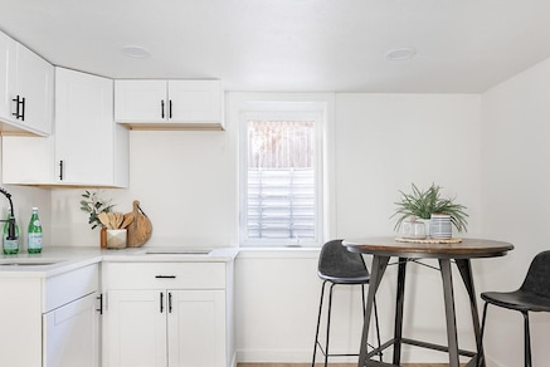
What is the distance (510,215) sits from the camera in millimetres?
2856

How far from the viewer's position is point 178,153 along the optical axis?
10.9ft

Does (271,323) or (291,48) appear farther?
(271,323)

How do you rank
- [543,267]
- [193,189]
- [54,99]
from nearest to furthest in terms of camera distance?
[543,267] < [54,99] < [193,189]

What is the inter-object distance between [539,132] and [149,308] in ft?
9.32

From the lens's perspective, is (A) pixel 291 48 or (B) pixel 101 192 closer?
(A) pixel 291 48

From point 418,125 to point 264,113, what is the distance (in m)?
1.32

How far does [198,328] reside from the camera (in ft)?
8.61

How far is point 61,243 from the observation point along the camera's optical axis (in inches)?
127

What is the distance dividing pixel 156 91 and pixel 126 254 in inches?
48.1

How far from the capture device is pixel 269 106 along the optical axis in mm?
3480

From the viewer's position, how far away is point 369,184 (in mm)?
3330

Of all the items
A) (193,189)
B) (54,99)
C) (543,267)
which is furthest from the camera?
(193,189)

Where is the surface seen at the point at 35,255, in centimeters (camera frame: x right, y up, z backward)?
(-160, -49, -266)

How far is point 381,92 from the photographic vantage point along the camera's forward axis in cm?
335

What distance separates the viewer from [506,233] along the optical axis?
9.48 feet

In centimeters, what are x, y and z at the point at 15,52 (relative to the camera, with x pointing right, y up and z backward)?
(-150, 76, -238)

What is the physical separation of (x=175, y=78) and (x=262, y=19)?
114cm

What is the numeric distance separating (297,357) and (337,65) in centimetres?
229

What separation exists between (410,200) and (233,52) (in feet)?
6.06

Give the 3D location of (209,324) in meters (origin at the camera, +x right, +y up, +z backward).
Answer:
(-0.44, -0.96, -2.63)

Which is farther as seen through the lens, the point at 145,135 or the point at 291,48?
the point at 145,135

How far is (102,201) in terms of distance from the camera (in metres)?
3.27
